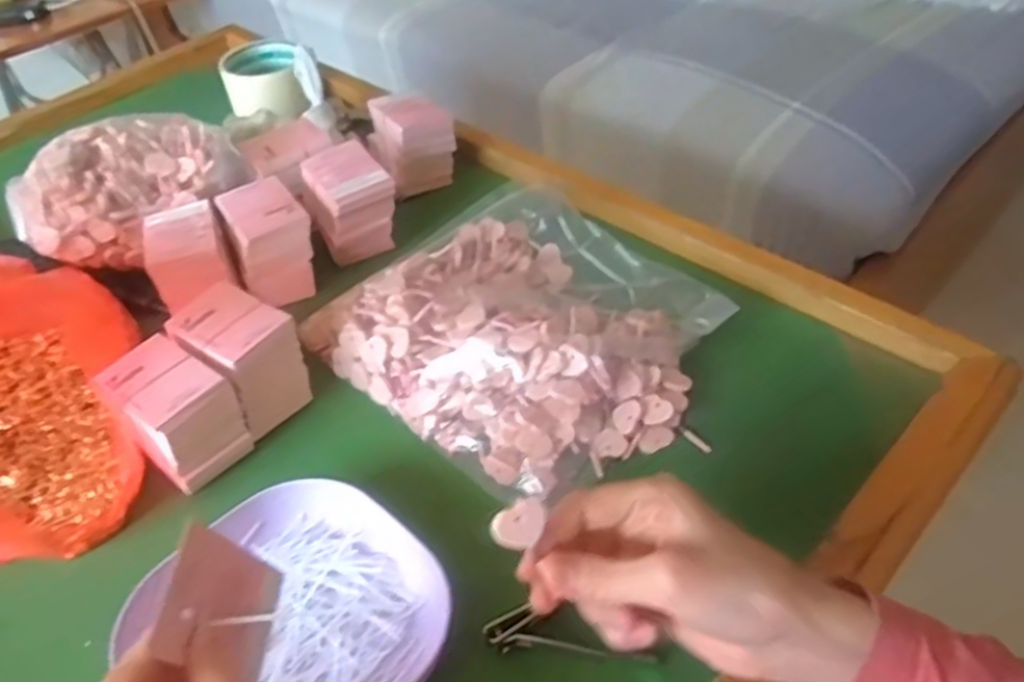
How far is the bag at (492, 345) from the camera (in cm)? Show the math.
Opposite edges: (428, 241), (709, 450)
Physical size ~ 23.5 cm
Size in the image = sqrt((709 - 428)**2 + (450 - 241)**2) = 350 px
Focal length ~ 760 px
Distance from the camera = focal length * physical size / size in the image = 760 * 23.5 / 350 = 51.0 cm
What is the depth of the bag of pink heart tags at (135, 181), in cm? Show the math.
Opposite edges: (8, 184), (243, 184)
Physical size ~ 18.3 cm
Size in the image = 243 - 8 = 235 px
Distance from the camera = focal length * physical size / size in the image = 760 * 18.3 / 235 = 59.2 cm
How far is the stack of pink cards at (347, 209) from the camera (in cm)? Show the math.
Opposite edges: (348, 140), (348, 264)
Physical size ~ 9.8 cm
Size in the image = 264 - 140 = 124 px
Distance from the camera = focal length * physical size / size in the image = 760 * 9.8 / 124 = 60.1 cm
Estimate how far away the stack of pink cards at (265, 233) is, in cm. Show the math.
Opposite edges: (254, 180), (297, 303)
Physical size ~ 9.9 cm
Size in the image = sqrt((297 - 254)**2 + (303 - 180)**2) = 130 px
Distance from the camera = focal length * physical size / size in the image = 760 * 9.9 / 130 = 57.9 cm
